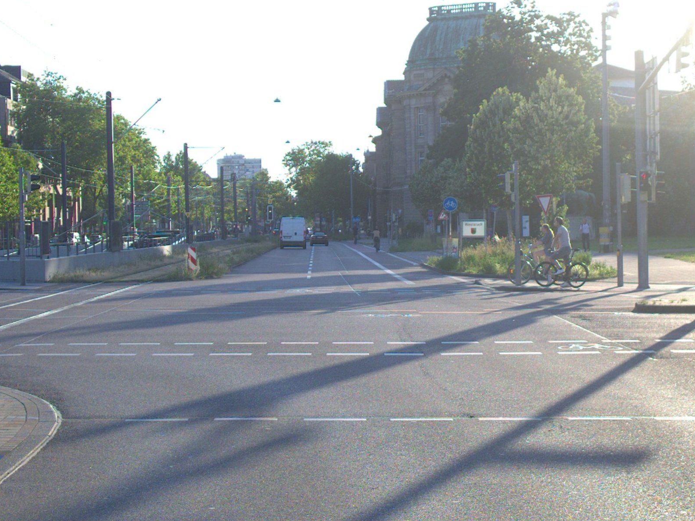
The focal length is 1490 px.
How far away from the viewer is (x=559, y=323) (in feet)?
78.0

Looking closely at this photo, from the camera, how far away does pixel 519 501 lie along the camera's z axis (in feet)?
27.9

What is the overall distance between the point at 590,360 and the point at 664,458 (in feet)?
24.1

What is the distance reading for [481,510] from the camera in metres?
8.19

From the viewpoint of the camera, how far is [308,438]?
436 inches

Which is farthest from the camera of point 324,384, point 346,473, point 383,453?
point 324,384

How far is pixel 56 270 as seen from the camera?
44776 mm

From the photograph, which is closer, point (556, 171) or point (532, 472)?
point (532, 472)

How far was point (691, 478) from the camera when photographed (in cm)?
918

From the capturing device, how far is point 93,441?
10873 millimetres

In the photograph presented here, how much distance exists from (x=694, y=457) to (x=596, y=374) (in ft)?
18.3

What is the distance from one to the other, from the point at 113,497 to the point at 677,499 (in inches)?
130

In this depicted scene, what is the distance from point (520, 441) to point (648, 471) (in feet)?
4.83

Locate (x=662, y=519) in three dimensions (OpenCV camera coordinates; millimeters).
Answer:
(1695, 1389, 8042)

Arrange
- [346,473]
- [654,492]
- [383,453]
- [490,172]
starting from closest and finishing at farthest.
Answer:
[654,492] < [346,473] < [383,453] < [490,172]

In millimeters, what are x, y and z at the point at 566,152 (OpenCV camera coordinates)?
(8052, -3941, 54990)

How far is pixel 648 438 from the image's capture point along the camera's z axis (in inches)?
438

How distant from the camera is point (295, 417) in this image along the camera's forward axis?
12.1 metres

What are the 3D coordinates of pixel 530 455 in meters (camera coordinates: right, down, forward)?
(1.24, 1.32, 10.17)

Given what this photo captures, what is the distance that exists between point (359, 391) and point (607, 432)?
3295mm

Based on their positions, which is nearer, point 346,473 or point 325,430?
point 346,473

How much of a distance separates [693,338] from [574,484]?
38.8 ft

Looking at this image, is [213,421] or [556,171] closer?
[213,421]
